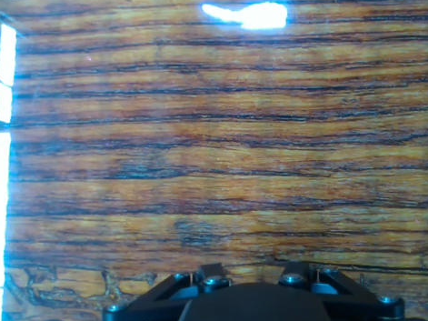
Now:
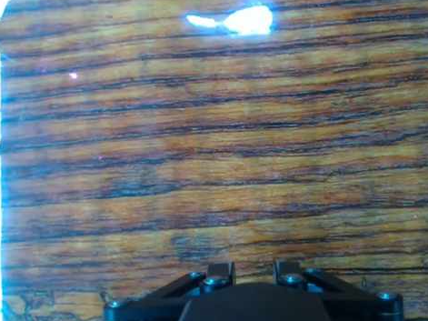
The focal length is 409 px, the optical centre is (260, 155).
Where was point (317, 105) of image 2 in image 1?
[327, 101]
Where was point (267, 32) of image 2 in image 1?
[282, 25]
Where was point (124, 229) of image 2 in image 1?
[130, 211]
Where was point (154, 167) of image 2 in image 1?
[162, 152]
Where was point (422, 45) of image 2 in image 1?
out of view
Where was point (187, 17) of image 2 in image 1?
[204, 5]
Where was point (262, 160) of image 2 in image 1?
[269, 152]
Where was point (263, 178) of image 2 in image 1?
[269, 170]
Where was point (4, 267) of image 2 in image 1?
[10, 240]
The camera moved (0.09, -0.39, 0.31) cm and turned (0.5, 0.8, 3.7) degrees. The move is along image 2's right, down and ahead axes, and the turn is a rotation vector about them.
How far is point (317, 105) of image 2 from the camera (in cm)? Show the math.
In image 1: (327, 101)
Lens distortion: small
Without the rotation = (327, 101) rotated by (-0.5, -0.8, -3.7) degrees = (318, 101)
Shift in y = 101 - 105 = -4 px, too small to triangulate
Depth by eye ≈ 29.6 cm
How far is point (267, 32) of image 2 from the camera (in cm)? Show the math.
In image 1: (282, 25)
Lens distortion: small
Without the rotation = (282, 25) rotated by (-0.5, -0.8, -3.7) degrees = (268, 28)
Shift in y = 28 - 32 = -4 px, too small to triangulate
Depth by eye ≈ 29.8 cm
